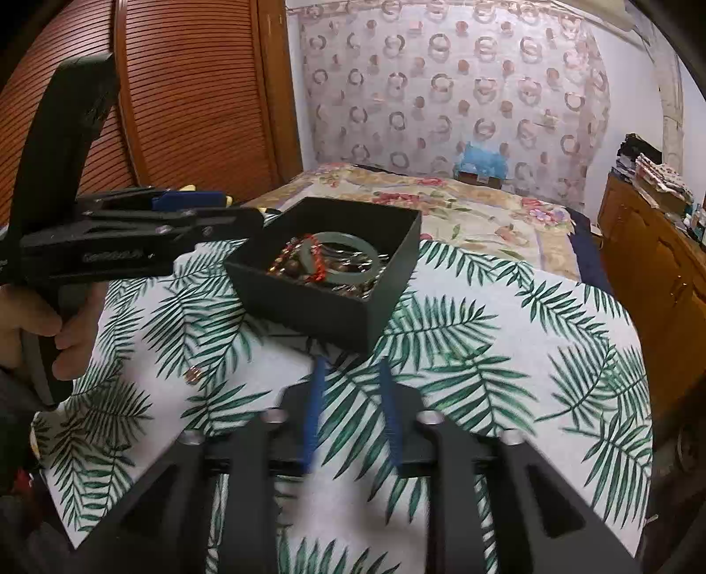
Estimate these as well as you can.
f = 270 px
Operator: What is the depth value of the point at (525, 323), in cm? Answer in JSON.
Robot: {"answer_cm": 19.7}
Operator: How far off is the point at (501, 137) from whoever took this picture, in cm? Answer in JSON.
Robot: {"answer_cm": 141.9}
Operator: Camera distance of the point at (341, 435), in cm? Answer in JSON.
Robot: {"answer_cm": 15.1}
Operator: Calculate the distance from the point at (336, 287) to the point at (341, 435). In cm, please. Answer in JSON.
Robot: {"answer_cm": 11.3}
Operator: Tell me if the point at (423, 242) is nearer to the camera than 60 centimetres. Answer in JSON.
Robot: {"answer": true}
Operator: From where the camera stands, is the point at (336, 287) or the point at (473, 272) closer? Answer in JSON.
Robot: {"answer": "point at (336, 287)"}
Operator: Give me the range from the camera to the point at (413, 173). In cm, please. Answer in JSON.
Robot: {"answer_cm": 189.4}
